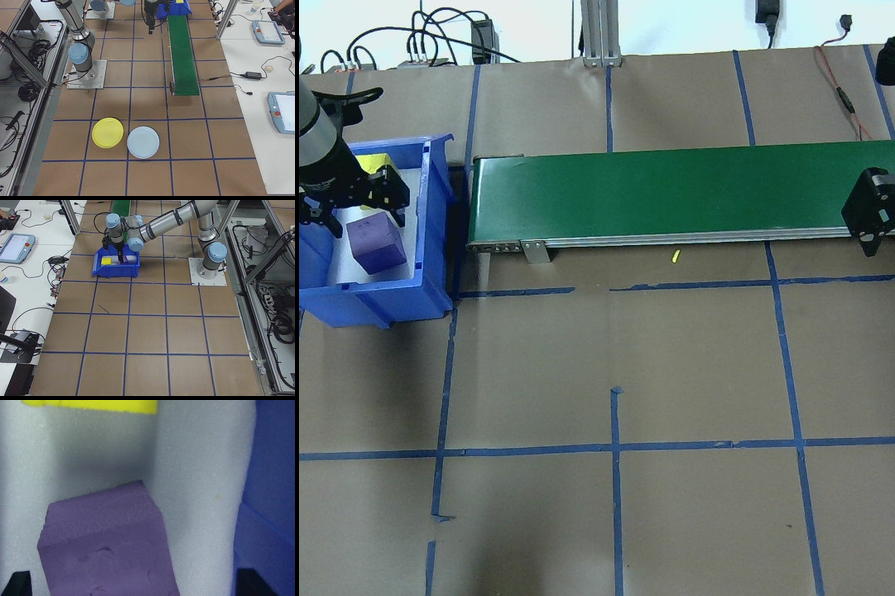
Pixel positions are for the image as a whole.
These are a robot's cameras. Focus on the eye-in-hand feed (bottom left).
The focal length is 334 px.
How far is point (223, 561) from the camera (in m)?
0.226
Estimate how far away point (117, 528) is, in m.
0.156
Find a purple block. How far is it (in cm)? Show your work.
Pixel: (114, 566)
Endpoints: (46, 581), (168, 550)
Apparent size = √((168 - 46)² + (581 - 550)²) = 126 px
Physical size ≈ 5.9 cm
Depth = focal length × physical size / apparent size = 334 × 5.9 / 126 = 15.6 cm
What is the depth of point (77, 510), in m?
0.190
